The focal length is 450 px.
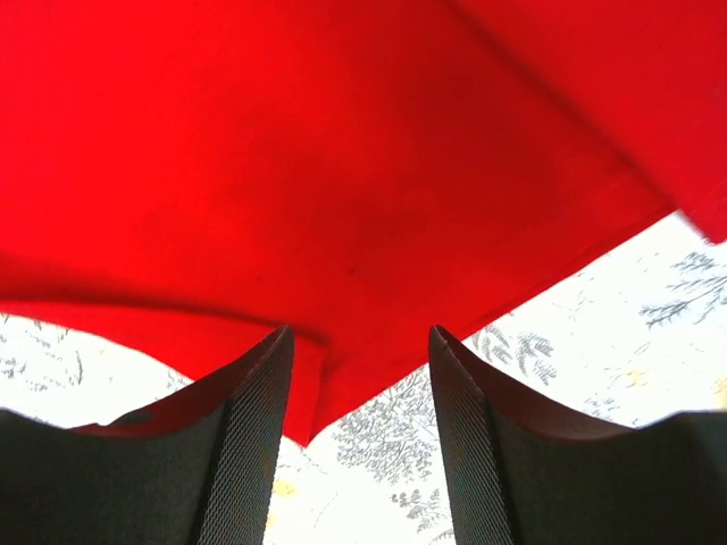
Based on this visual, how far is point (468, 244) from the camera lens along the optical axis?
17.6 cm

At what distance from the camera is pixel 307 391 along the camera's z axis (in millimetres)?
228

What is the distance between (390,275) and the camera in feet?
0.621

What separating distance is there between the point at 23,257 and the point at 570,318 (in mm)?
256

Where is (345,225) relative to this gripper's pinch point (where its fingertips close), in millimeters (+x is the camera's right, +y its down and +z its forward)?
(-6, -40, 33)

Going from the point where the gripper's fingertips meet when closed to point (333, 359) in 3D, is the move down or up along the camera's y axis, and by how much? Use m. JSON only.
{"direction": "down", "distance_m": 0.020}

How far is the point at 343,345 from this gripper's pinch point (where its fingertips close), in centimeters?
6.4

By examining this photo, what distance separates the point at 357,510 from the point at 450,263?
17.9 cm

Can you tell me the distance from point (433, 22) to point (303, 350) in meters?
0.148

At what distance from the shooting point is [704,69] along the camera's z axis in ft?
0.445

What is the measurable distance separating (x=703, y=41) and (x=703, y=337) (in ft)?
0.372

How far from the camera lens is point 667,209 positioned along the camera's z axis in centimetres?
15.7

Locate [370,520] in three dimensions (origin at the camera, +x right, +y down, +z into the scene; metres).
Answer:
(0.004, 0.151, 0.276)

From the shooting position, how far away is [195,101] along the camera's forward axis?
0.166 meters

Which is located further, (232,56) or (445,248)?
(445,248)

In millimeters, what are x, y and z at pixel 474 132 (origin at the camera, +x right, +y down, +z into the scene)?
(39, -51, 156)

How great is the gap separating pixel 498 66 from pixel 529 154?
3.2cm

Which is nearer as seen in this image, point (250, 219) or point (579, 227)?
point (579, 227)

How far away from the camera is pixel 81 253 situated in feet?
0.684

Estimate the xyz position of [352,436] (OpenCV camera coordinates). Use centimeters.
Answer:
(-0.6, 8.6, 24.2)

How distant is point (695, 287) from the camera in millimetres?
172

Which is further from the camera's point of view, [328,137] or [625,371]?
[625,371]

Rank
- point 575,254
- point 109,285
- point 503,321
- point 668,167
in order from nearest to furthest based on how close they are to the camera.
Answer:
1. point 668,167
2. point 575,254
3. point 503,321
4. point 109,285

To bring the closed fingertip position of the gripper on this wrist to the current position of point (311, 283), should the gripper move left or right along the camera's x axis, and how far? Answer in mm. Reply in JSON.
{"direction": "left", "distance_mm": 22}

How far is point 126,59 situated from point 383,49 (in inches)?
3.73

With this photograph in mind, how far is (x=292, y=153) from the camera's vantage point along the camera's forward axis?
0.171 m

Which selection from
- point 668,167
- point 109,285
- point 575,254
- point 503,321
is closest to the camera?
point 668,167
